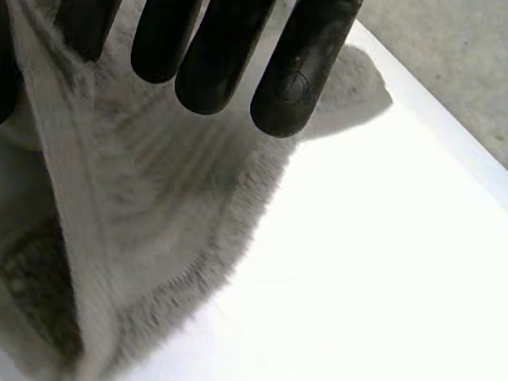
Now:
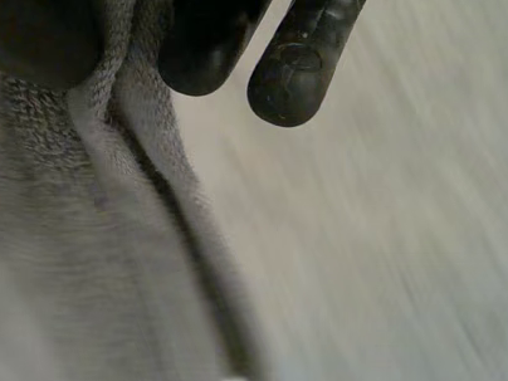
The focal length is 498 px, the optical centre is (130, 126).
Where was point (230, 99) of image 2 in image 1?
out of view
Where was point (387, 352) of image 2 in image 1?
out of view
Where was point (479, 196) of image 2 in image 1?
out of view
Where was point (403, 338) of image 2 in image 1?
out of view
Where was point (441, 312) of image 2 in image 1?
out of view
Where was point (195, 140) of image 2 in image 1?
[477, 33]
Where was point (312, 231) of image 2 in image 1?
out of view
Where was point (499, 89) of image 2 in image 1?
out of view
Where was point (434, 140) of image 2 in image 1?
out of view
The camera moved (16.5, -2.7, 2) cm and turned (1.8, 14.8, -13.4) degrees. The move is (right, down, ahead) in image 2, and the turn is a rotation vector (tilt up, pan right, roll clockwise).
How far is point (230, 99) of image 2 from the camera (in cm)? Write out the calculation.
In image 1: out of view, so can't triangulate
Estimated depth ≈ 58.5 cm
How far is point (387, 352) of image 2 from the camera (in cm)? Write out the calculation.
In image 1: out of view, so can't triangulate
Estimated depth ≈ 56.9 cm
